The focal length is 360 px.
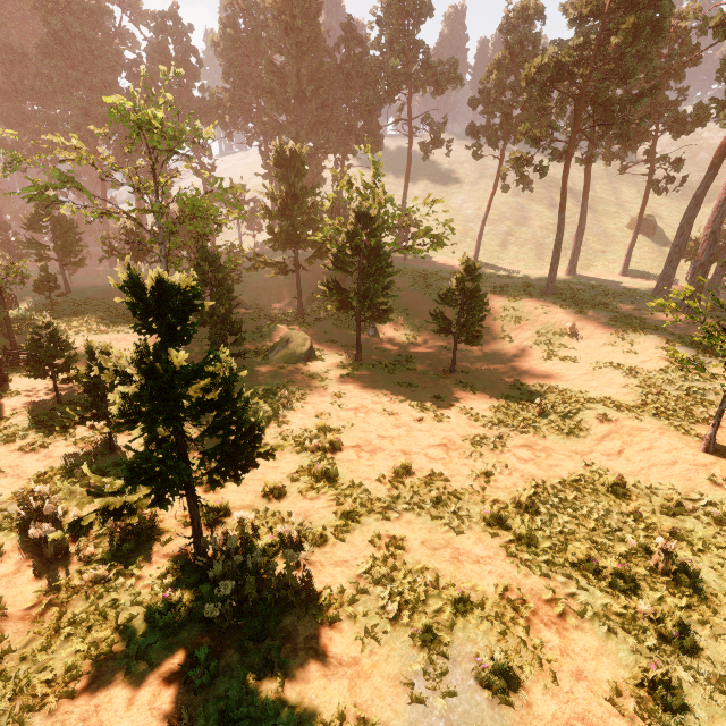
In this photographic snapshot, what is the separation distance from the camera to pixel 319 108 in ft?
148

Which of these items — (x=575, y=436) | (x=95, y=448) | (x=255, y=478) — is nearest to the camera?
(x=255, y=478)

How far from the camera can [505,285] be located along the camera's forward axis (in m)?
31.1

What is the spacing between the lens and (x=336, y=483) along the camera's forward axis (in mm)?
10531

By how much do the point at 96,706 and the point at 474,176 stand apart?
84.5 metres

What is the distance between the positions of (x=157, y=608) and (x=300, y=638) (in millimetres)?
2696

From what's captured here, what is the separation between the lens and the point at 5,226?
37.3 metres

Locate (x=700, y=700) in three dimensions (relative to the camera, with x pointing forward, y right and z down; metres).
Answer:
(5.64, 5.24, 5.24)

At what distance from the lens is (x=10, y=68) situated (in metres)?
42.2

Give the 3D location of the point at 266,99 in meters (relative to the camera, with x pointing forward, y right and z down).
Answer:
(43.59, -11.65, -31.67)

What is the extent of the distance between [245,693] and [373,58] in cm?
5180

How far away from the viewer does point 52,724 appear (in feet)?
16.9

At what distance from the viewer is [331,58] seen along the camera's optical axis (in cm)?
4416

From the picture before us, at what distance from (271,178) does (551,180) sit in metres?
57.1

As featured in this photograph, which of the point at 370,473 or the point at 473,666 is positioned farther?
the point at 370,473

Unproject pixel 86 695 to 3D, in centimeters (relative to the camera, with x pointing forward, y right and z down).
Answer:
(548, -417, 503)

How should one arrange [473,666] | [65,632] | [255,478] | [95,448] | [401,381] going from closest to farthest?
1. [473,666]
2. [65,632]
3. [255,478]
4. [95,448]
5. [401,381]

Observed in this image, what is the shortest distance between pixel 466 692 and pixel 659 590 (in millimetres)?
4838

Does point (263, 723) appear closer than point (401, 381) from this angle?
Yes

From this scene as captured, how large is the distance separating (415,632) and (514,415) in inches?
413

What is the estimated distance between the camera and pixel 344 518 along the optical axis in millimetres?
9195

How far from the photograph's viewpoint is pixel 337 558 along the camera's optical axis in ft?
26.2
